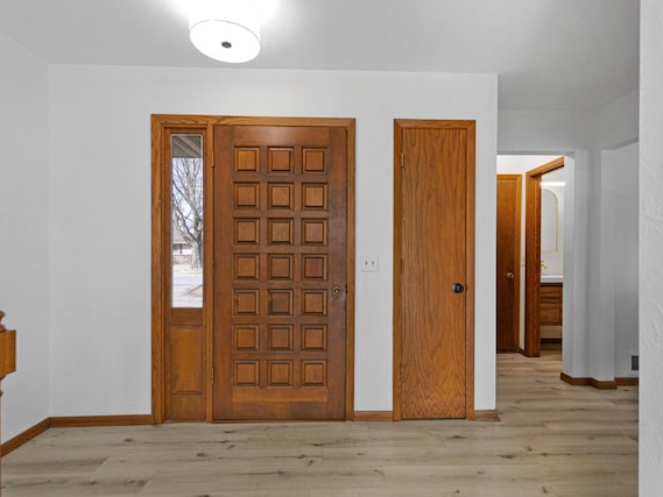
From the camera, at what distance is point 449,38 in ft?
8.01

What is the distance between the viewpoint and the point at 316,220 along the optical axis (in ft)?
9.58

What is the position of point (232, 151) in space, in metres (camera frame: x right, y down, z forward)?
(-0.67, -0.66, 2.91)

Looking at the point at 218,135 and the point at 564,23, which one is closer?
the point at 564,23

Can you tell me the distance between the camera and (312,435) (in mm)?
2705

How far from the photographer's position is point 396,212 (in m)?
2.92

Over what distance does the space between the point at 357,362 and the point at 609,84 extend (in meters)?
2.76

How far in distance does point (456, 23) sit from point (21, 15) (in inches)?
91.1

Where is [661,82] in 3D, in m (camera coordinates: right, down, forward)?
(0.94, -0.47, 1.19)

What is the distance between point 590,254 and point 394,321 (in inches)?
83.7

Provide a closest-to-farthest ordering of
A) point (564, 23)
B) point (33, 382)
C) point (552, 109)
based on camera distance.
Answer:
point (564, 23) < point (33, 382) < point (552, 109)

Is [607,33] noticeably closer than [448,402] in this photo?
Yes

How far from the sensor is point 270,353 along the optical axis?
2.93m

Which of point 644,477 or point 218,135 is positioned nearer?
point 644,477

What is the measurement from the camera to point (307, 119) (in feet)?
9.51

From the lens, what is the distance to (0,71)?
2.50 meters

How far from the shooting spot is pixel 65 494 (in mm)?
2108

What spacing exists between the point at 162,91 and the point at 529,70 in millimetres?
2482

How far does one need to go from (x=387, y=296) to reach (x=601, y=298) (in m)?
2.16

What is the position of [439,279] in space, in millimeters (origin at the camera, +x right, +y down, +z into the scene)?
(756, 219, 2950)

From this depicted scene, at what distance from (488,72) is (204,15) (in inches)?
74.7

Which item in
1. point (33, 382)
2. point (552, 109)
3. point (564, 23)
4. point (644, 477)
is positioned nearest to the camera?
point (644, 477)

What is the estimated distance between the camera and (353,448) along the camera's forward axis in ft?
8.31
